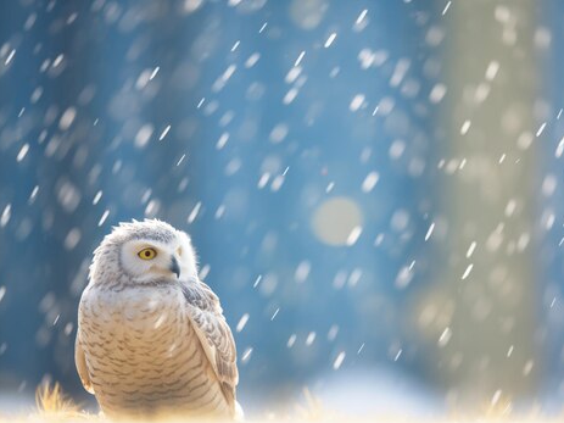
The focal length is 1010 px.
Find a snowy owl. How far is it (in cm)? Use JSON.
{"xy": [154, 329], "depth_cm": 178.5}
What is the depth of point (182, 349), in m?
1.832
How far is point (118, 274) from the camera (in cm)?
184.2
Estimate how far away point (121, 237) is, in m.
1.866
